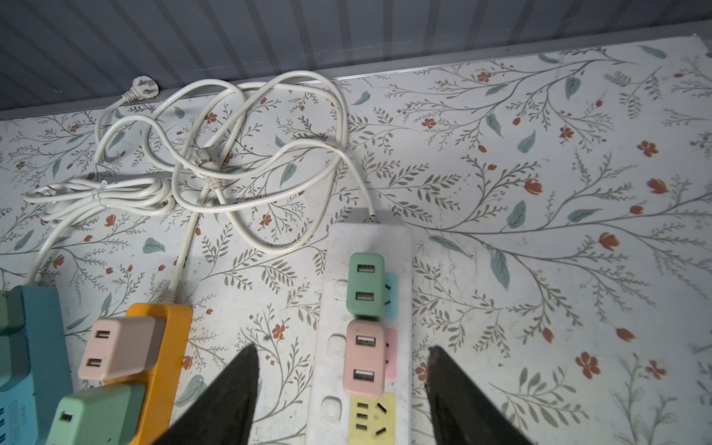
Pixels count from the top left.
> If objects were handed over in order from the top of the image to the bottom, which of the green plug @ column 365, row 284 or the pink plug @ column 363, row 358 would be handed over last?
the pink plug
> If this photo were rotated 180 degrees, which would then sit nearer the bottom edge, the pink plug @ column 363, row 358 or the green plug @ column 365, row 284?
the green plug
